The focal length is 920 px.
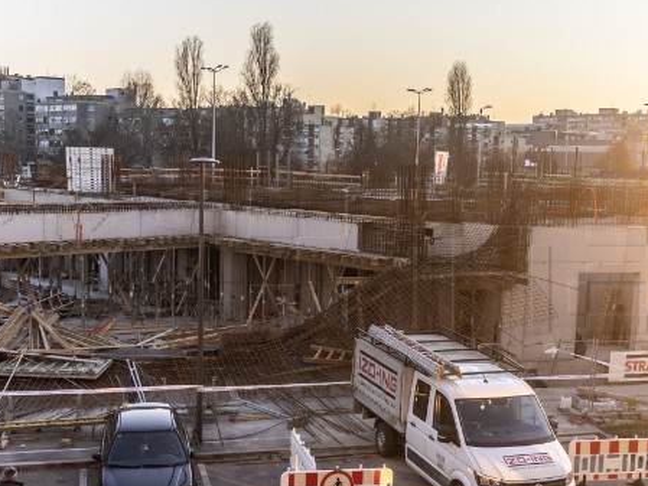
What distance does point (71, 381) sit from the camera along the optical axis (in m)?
19.8

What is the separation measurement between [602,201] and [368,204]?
8.66 metres

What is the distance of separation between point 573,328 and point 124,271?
1810 centimetres

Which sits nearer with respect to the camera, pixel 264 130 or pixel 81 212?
pixel 81 212

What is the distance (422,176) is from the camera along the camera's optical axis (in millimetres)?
26502

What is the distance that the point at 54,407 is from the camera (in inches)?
726

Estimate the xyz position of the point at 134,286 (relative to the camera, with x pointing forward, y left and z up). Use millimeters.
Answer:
(40016, 8163, -1876)

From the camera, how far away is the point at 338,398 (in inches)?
781

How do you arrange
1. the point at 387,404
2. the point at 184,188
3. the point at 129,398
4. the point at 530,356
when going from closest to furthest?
1. the point at 387,404
2. the point at 129,398
3. the point at 530,356
4. the point at 184,188

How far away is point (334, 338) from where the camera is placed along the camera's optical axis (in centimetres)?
2347

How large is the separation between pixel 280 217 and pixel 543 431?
62.4 feet

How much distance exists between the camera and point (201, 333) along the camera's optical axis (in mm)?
16806

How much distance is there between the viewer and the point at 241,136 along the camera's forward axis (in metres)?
80.1

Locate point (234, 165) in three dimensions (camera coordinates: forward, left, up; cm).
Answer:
(3823, 369, 321)

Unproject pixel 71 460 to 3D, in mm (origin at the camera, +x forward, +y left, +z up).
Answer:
(14875, 4066, -3511)

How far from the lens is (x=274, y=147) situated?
75.4m

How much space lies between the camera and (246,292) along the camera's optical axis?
34366mm

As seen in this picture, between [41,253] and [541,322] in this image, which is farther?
[41,253]

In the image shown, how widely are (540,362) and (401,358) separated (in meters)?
10.3

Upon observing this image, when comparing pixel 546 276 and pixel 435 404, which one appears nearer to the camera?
pixel 435 404

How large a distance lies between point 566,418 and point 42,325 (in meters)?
12.3

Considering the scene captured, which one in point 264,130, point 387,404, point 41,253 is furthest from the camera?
point 264,130

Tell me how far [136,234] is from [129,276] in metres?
4.54
